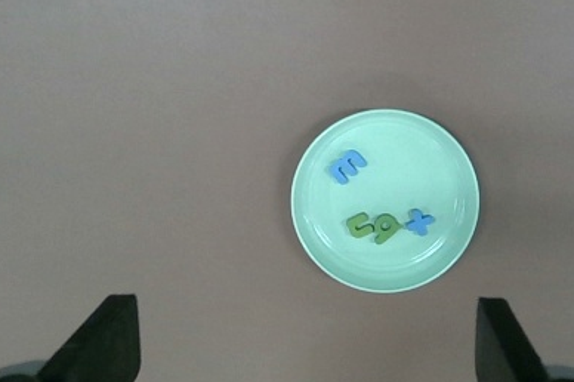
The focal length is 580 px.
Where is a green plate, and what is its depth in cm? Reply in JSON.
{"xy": [383, 169], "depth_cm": 62.7}
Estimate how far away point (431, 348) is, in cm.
65.4
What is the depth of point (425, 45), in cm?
61.8
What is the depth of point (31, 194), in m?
0.638
